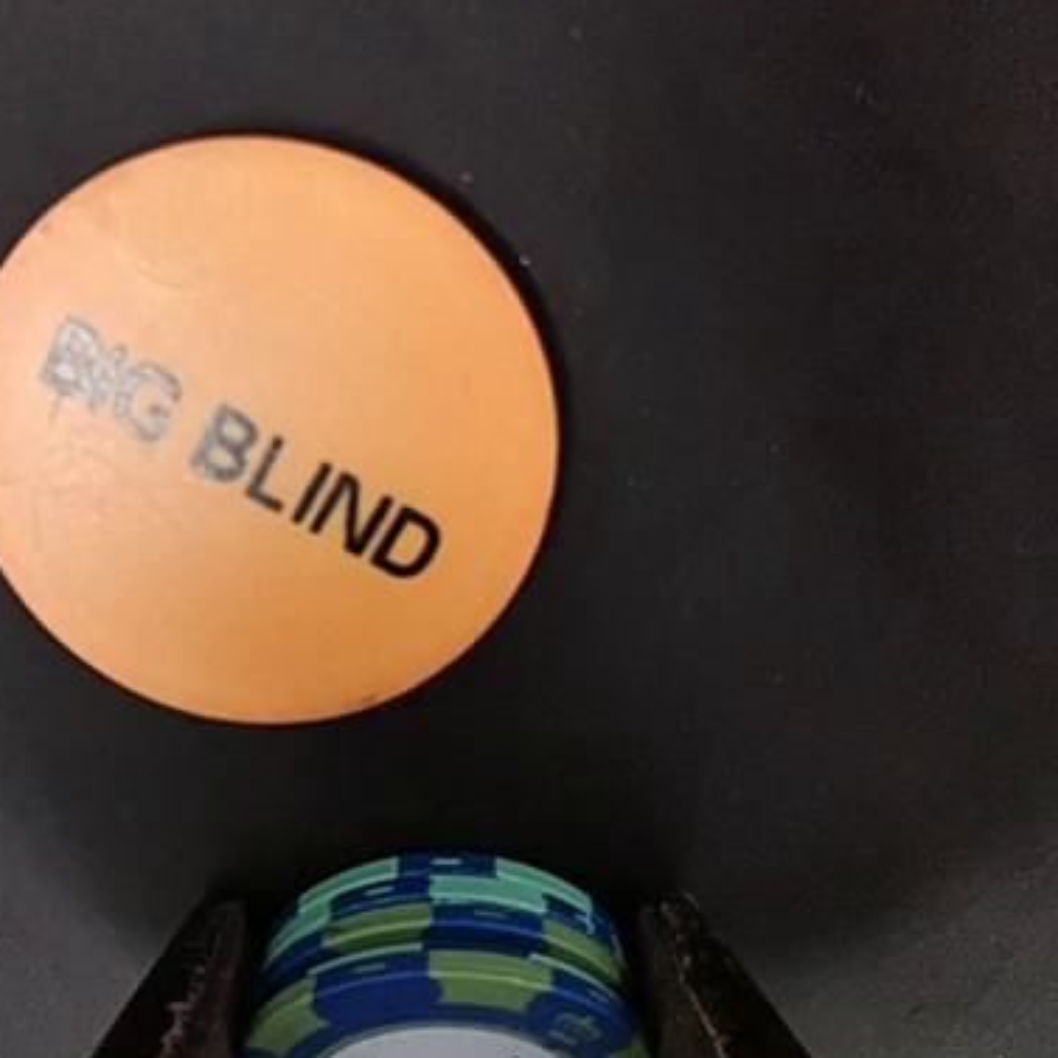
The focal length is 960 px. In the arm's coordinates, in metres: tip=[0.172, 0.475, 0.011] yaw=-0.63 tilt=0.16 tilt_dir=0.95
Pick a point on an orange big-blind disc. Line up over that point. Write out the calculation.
Orange big-blind disc: pixel (253, 430)
Where the gripper would land: (447, 946)
Offset right in the image ~ -0.014 m
Offset up in the image ~ 0.058 m
Image right, in the arm's axes = (cos(yaw), sin(yaw)) = (cos(-0.63), sin(-0.63)) = (0.808, -0.589)
Image up, in the arm's axes = (-sin(yaw), cos(yaw)) = (0.589, 0.808)
Move = offset right * image right + offset up * image up = -0.014 * (0.808, -0.589) + 0.058 * (0.589, 0.808) = (0.023, 0.055) m
Goal = tip + move = (0.172, 0.475) + (0.023, 0.055) = (0.195, 0.530) m
Length of the move = sqrt(0.023**2 + 0.055**2) = 0.060 m
Lined up before the move (within 0.02 m)? 0.060 >= 0.02, so no
